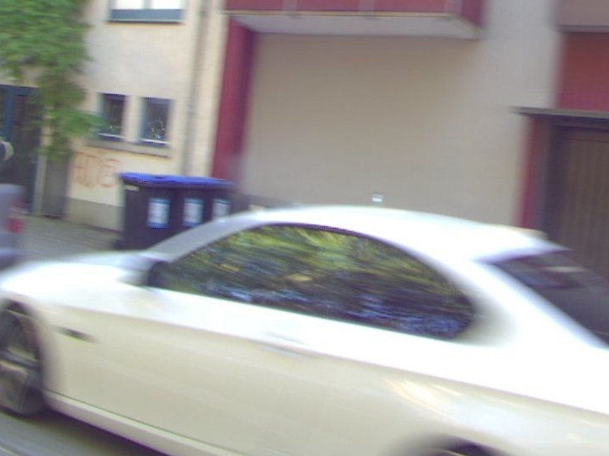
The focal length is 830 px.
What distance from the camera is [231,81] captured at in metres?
12.6

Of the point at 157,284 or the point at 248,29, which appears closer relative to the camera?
the point at 157,284

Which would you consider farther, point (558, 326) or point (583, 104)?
point (583, 104)

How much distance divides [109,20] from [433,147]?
630cm

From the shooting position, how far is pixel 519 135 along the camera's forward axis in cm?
1053

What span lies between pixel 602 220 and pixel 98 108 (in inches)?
334

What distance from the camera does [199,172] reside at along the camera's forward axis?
12934mm

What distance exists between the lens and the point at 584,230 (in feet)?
33.7

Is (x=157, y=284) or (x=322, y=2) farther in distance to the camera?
(x=322, y=2)

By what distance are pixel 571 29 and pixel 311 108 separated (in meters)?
3.96

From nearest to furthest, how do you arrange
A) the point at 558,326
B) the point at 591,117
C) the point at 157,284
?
the point at 558,326 < the point at 157,284 < the point at 591,117

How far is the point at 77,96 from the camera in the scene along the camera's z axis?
14214 mm

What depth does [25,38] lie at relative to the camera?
41.9 ft

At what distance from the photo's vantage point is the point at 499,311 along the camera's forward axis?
3310 mm

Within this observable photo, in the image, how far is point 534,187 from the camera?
10.4 meters

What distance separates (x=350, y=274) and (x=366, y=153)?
328 inches

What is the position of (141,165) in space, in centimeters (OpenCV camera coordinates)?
(-264, -99, 1364)

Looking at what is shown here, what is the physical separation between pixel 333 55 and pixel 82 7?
16.2 feet

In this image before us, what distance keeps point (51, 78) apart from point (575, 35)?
896 cm

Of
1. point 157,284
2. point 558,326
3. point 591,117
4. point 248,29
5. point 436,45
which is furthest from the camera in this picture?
point 248,29

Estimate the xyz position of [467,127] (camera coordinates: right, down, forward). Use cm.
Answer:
(218, -129, 1092)

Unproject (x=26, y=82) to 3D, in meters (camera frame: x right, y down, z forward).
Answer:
(-4.72, -2.39, 14.34)

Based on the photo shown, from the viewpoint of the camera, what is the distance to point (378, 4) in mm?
10365
